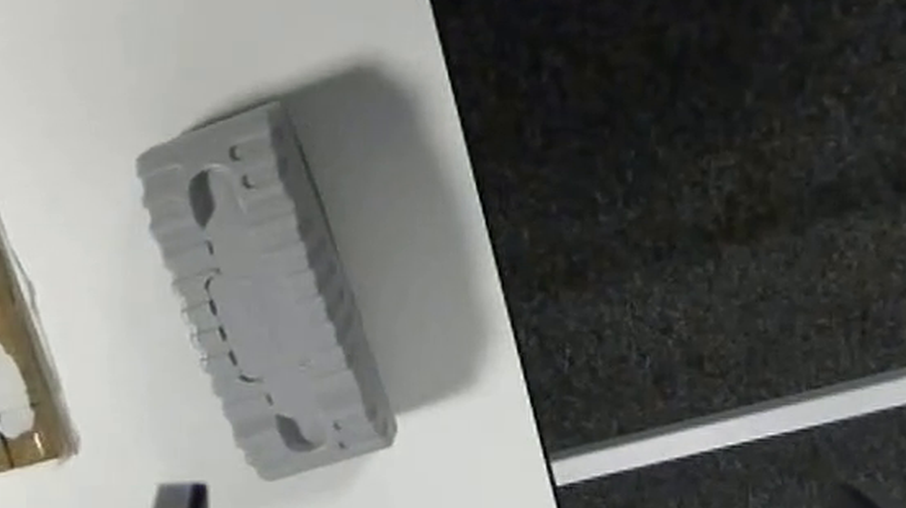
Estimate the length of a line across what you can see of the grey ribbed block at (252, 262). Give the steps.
True size ~ 12.8 cm
Edges: (204, 126), (325, 465)
Size in pixels = sqrt((325 - 204)**2 + (465 - 126)**2) = 360 px
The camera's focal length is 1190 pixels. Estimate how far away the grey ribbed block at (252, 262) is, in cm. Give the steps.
Depth = focal length * true size / size in pixels = 1190 * 12.8 / 360 = 42.3 cm
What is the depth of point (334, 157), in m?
0.444
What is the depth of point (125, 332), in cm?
47.8
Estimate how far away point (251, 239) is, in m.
0.402
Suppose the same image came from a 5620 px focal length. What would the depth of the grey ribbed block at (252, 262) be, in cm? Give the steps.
Depth = focal length * true size / size in pixels = 5620 * 12.8 / 360 = 199.8 cm
